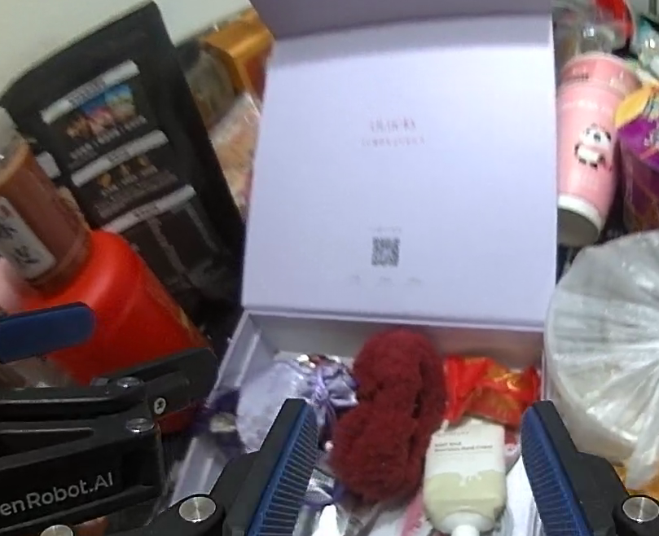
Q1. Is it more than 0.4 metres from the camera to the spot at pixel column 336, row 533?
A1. No.

